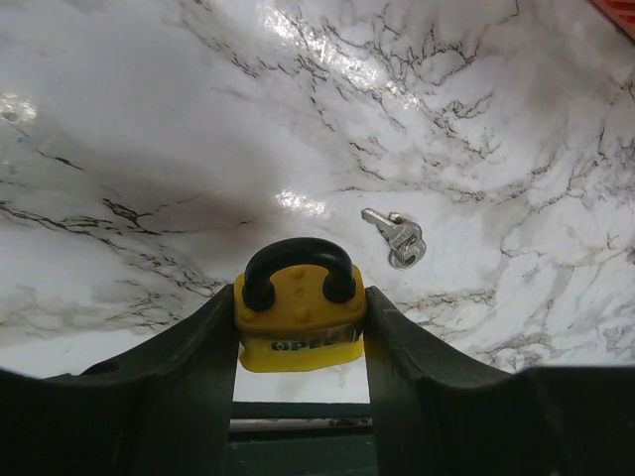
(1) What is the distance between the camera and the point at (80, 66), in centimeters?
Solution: Approximately 12.1 centimeters
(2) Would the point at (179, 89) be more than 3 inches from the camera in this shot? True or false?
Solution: True
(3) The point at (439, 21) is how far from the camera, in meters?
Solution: Approximately 0.163 meters
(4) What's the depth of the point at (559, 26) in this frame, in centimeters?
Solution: Approximately 19.0 centimeters
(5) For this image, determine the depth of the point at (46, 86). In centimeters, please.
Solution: Approximately 12.0 centimeters
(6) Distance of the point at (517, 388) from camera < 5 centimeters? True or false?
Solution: True
